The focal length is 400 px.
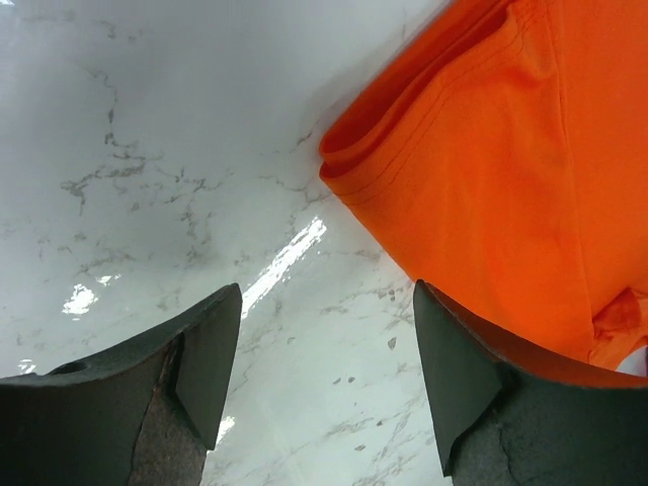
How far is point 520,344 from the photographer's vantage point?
0.09 m

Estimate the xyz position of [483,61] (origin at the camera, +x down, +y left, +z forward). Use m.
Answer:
(-0.072, -0.061, 0.155)

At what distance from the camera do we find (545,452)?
2.44 inches

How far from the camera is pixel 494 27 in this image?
15.1 centimetres

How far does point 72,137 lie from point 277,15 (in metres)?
0.07

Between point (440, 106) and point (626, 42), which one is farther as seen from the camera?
point (626, 42)

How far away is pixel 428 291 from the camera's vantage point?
0.13m

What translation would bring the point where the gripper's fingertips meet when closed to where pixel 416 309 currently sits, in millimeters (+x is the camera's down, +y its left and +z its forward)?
(5, -34, -3)

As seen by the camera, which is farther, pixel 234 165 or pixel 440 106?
pixel 440 106

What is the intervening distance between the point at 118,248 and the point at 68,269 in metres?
0.02

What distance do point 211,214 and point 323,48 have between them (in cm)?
7.1

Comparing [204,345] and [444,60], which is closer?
[204,345]

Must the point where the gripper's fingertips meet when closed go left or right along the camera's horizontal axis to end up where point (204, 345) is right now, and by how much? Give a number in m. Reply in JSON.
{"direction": "left", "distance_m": 0.032}

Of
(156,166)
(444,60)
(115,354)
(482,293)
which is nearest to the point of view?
(115,354)

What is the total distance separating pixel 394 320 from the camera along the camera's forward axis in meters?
0.23

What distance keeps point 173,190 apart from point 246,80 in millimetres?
44

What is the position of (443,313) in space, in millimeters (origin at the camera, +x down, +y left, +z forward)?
(19, -32, 112)

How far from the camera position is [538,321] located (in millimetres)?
315

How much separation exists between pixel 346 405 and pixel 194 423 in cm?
17.2

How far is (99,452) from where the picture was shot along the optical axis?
6.2 cm

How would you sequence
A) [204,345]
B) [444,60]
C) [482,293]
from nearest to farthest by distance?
[204,345] < [444,60] < [482,293]

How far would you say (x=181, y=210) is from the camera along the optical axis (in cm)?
13.9

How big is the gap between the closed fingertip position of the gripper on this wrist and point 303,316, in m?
0.05

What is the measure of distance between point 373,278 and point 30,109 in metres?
0.15

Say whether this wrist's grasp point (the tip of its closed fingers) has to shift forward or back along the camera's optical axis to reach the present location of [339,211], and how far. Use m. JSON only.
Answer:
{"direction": "forward", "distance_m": 0.024}

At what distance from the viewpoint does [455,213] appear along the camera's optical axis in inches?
7.92

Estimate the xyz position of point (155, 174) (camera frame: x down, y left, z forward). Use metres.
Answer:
(-0.023, 0.057, 0.129)
